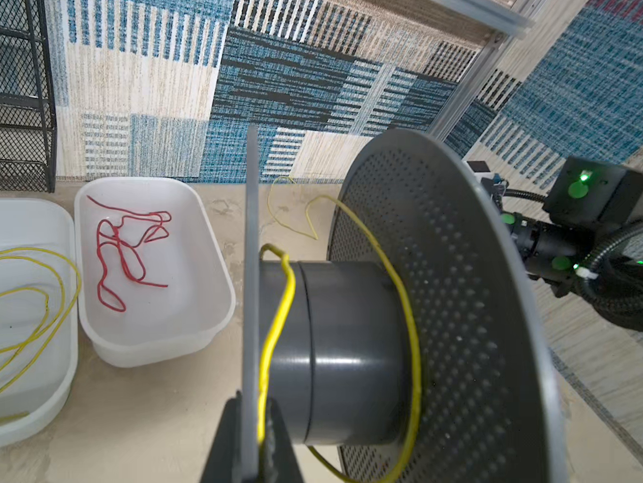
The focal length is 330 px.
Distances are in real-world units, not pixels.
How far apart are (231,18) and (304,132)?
0.26 metres

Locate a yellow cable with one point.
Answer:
(283, 307)

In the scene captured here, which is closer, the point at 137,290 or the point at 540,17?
the point at 137,290

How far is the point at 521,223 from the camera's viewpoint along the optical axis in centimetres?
42.0

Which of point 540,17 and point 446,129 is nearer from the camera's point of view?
point 540,17

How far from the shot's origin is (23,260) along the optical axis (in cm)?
33.1

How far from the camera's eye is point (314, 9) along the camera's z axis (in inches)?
19.93

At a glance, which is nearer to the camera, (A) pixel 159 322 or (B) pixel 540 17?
(A) pixel 159 322

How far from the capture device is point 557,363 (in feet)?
2.39

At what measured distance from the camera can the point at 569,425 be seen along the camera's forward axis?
1.968 feet

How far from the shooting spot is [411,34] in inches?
25.06

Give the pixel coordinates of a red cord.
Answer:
[132,248]

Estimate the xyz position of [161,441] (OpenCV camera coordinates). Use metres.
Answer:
(-0.158, 0.185, 0.301)

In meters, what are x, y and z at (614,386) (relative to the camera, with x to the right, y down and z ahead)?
(0.481, 0.227, 0.674)

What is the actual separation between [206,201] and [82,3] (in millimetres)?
307

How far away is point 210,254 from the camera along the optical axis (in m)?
0.41

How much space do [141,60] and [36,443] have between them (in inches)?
17.56

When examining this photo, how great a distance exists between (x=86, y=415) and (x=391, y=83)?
0.72 metres

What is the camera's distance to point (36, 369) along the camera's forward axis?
276mm
